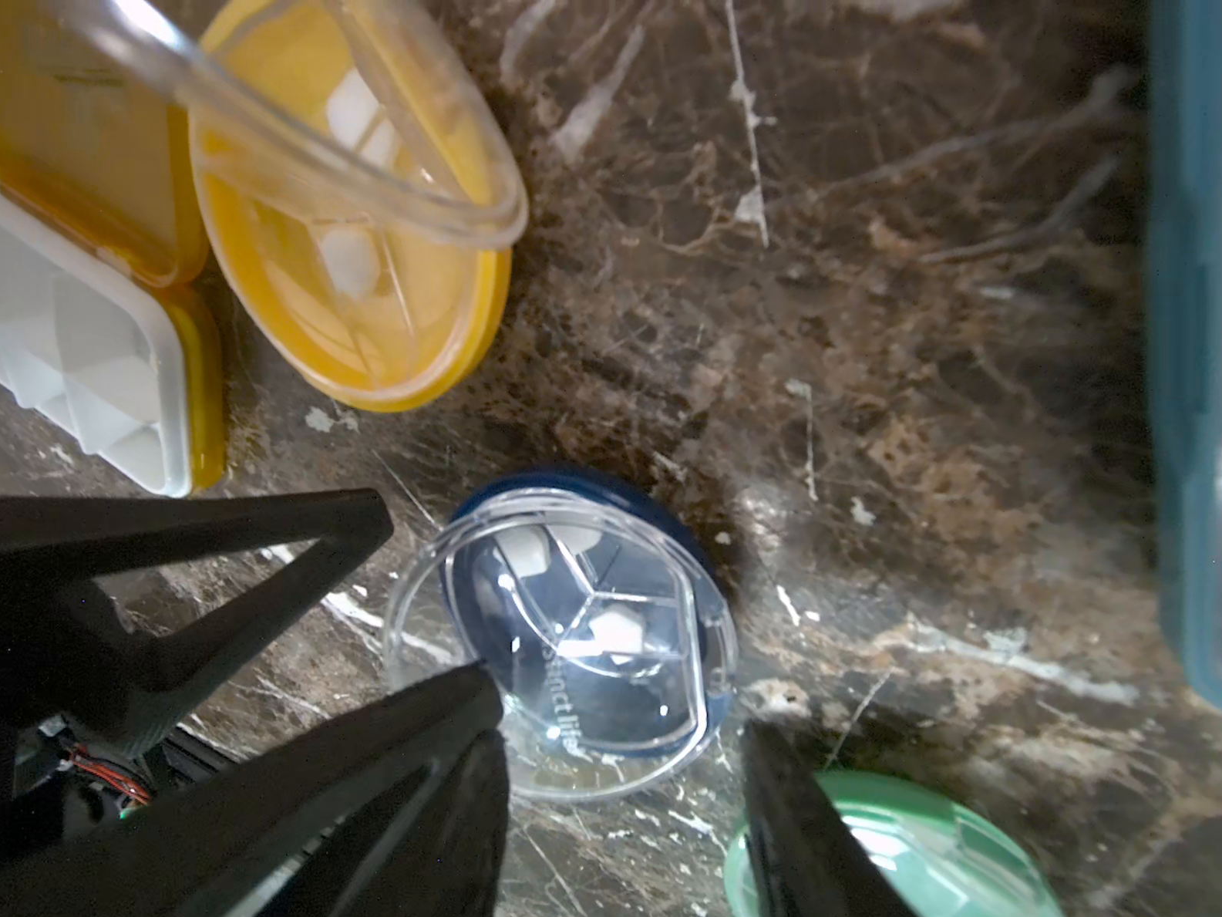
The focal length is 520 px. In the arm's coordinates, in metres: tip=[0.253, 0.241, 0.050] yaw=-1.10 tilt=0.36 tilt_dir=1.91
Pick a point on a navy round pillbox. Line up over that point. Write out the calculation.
Navy round pillbox: at (590, 618)
Going straight down, the gripper lands at: (674, 643)
Gap right in the picture ≈ -0.022 m
Gap up in the picture ≈ -0.002 m
Picture right, in the arm's axes = (cos(yaw), sin(yaw)) = (cos(-1.10), sin(-1.10)) = (0.454, -0.891)
Picture up, in the arm's axes = (-sin(yaw), cos(yaw)) = (0.891, 0.454)
Move = gap right × picture right + gap up × picture up = -0.022 × (0.454, -0.891) + (-0.002) × (0.891, 0.454) = (-0.012, 0.019) m
Goal = tip + move = (0.253, 0.241) + (-0.012, 0.019) = (0.241, 0.260) m
Length of the move = √((-0.012)² + 0.019²) = 0.022 m
Lined up to begin with (within 0.02 m)? 0.022 ≥ 0.02, so no
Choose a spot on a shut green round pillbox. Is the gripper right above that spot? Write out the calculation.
Shut green round pillbox: at (929, 850)
Going straight down, the gripper lands at: (674, 643)
Gap right in the picture ≈ 0.058 m
Gap up in the picture ≈ -0.029 m
Picture right, in the arm's axes = (cos(yaw), sin(yaw)) = (cos(-1.10), sin(-1.10)) = (0.454, -0.891)
Picture up, in the arm's axes = (-sin(yaw), cos(yaw)) = (0.891, 0.454)
Move = gap right × picture right + gap up × picture up = 0.058 × (0.454, -0.891) + (-0.029) × (0.891, 0.454) = (0.000, -0.065) m
Goal = tip + move = (0.253, 0.241) + (0.000, -0.065) = (0.253, 0.176) m
Length of the move = √(0.000² + (-0.065)²) = 0.065 m
Lined up (within 0.02 m)? 0.065 ≥ 0.02, so no
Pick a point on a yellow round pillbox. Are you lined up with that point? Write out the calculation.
Yellow round pillbox: at (360, 241)
Going straight down, the gripper lands at: (674, 643)
Gap right in the picture ≈ -0.074 m
Gap up in the picture ≈ 0.079 m
Picture right, in the arm's axes = (cos(yaw), sin(yaw)) = (cos(-1.10), sin(-1.10)) = (0.454, -0.891)
Picture up, in the arm's axes = (-sin(yaw), cos(yaw)) = (0.891, 0.454)
Move = gap right × picture right + gap up × picture up = -0.074 × (0.454, -0.891) + 0.079 × (0.891, 0.454) = (0.037, 0.102) m
Goal = tip + move = (0.253, 0.241) + (0.037, 0.102) = (0.290, 0.343) m
Length of the move = √(0.037² + 0.102²) = 0.109 m
Lined up (within 0.02 m)? 0.109 ≥ 0.02, so no
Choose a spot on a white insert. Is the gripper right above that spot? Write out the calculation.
White insert: at (72, 319)
Going straight down, the gripper lands at: (674, 643)
Gap right in the picture ≈ -0.174 m
Gap up in the picture ≈ 0.059 m
Picture right, in the arm's axes = (cos(yaw), sin(yaw)) = (cos(-1.10), sin(-1.10)) = (0.454, -0.891)
Picture up, in the arm's axes = (-sin(yaw), cos(yaw)) = (0.891, 0.454)
Move = gap right × picture right + gap up × picture up = -0.174 × (0.454, -0.891) + 0.059 × (0.891, 0.454) = (-0.026, 0.182) m
Goal = tip + move = (0.253, 0.241) + (-0.026, 0.182) = (0.227, 0.423) m
Length of the move = √((-0.026)² + 0.182²) = 0.184 m
Lined up (within 0.02 m)? 0.184 ≥ 0.02, so no
